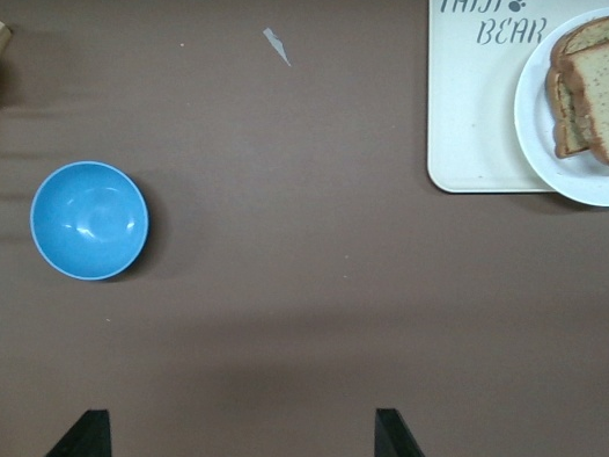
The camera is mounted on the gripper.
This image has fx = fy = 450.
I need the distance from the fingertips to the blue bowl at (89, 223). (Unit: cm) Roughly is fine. 45 cm
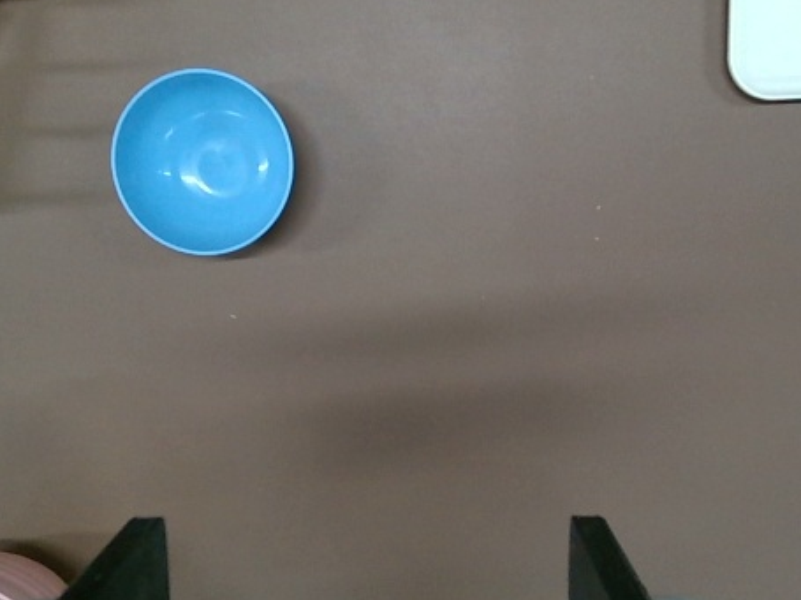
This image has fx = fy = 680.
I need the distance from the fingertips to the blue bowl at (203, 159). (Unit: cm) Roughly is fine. 43 cm
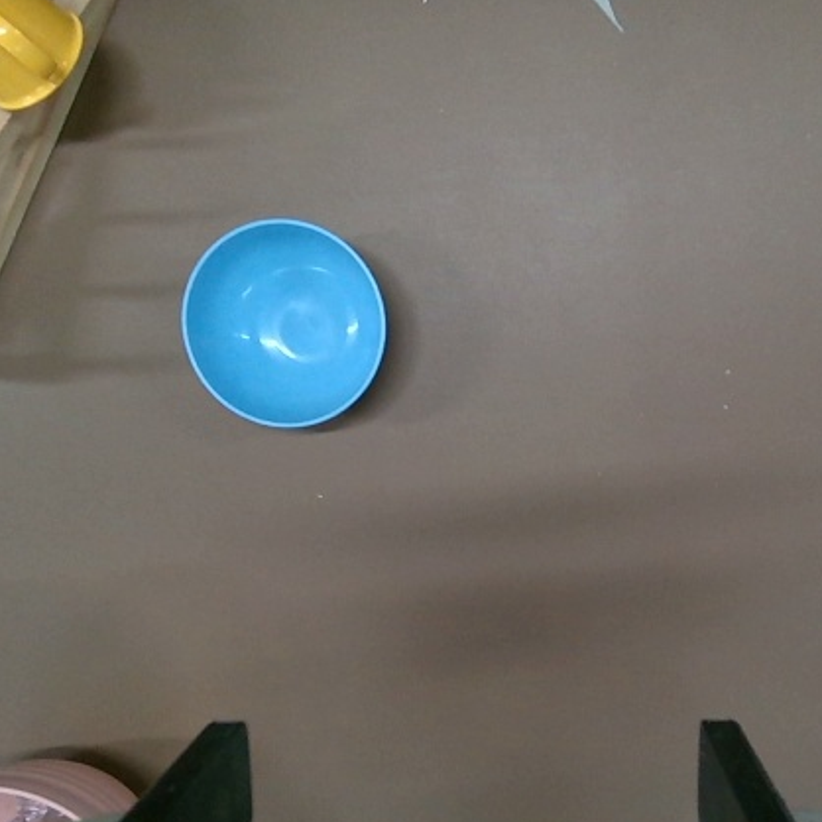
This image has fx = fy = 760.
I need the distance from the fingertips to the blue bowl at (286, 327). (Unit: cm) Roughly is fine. 43 cm
